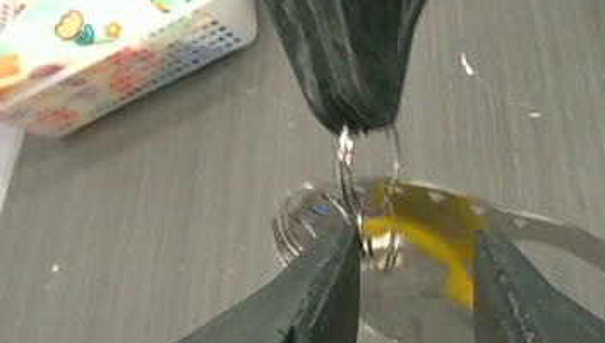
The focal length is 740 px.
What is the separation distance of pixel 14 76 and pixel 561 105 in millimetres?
514

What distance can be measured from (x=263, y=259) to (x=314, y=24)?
0.532 meters

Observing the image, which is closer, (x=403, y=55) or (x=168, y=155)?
(x=403, y=55)

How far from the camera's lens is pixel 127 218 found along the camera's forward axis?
0.773 meters

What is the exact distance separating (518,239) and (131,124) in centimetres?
48.0

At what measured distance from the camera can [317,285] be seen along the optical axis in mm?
110

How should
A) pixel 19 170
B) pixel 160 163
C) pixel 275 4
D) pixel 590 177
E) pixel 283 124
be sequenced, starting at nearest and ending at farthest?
pixel 275 4, pixel 590 177, pixel 283 124, pixel 160 163, pixel 19 170

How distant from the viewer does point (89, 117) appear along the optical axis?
85.6 centimetres

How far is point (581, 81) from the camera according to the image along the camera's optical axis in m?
0.575

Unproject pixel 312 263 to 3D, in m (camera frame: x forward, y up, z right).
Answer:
(0.121, -0.015, 0.002)

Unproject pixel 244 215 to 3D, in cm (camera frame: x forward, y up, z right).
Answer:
(69.5, -3.9, -5.0)

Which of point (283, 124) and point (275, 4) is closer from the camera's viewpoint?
point (275, 4)

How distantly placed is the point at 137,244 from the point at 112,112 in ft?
0.626

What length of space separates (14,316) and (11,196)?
6.25 inches

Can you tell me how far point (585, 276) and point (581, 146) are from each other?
107 millimetres

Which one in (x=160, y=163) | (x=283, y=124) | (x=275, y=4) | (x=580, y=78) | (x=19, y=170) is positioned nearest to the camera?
(x=275, y=4)

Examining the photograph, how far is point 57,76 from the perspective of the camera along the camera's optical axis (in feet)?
2.509

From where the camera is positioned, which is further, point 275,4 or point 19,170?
point 19,170

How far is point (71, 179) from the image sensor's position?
0.850 meters

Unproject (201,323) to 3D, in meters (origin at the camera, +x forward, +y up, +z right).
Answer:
(0.660, -0.130, -0.083)

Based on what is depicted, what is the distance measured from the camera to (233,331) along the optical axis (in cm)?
9.4

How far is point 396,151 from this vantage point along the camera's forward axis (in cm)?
62.3

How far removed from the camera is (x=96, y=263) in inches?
30.09
